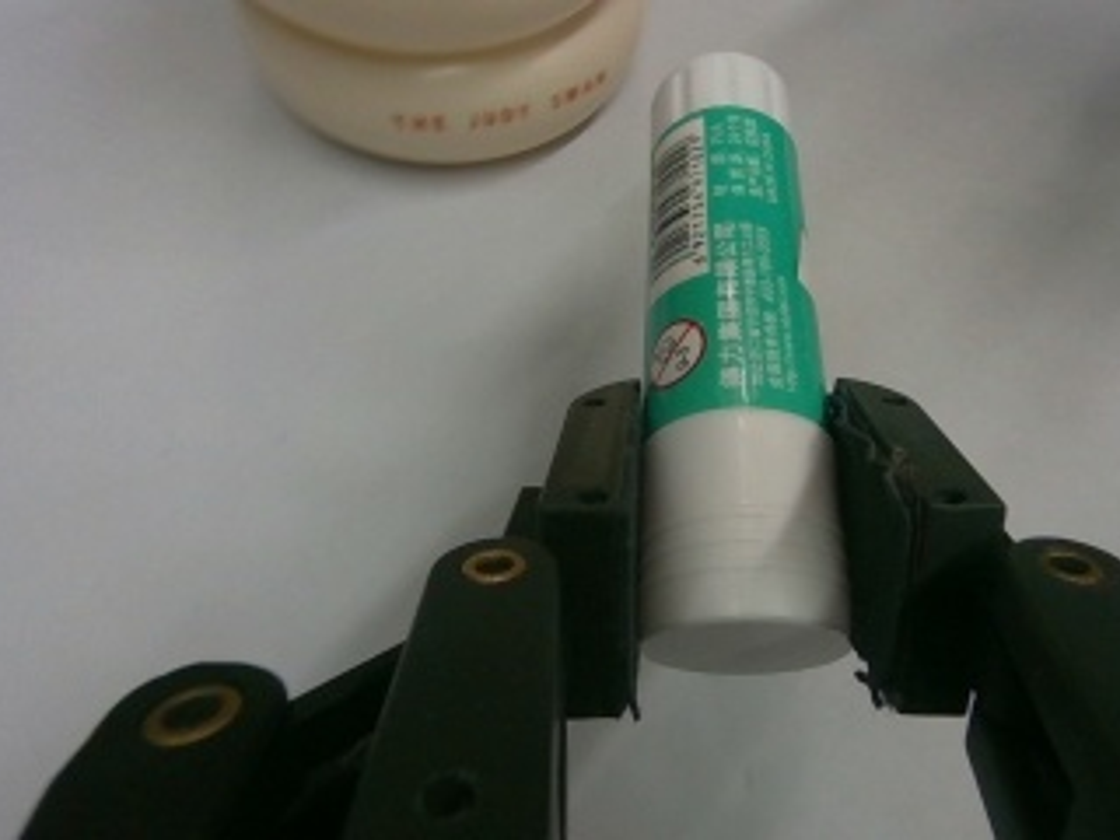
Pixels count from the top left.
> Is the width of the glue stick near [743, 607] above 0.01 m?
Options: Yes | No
Yes
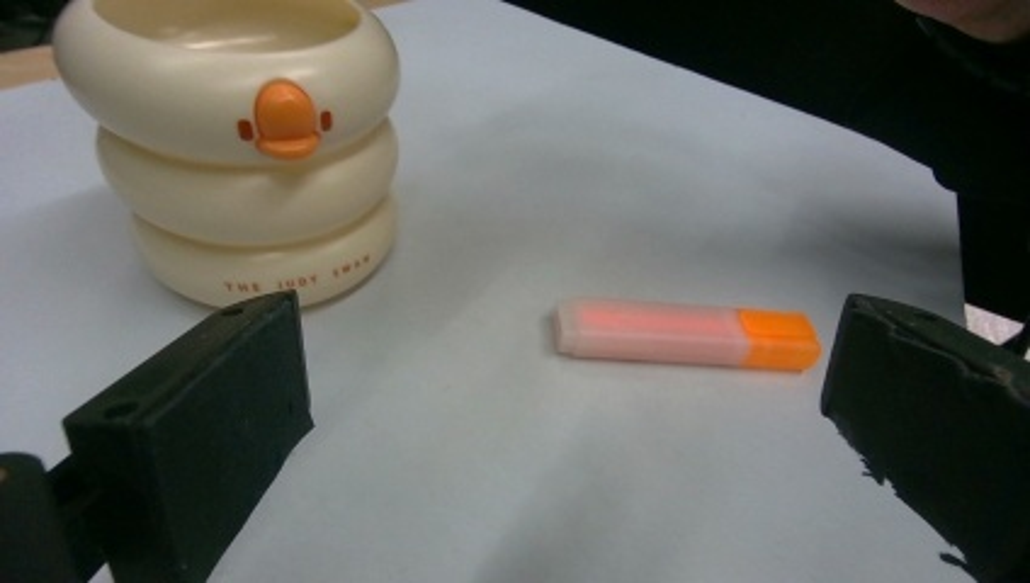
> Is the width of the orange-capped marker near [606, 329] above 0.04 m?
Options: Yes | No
No
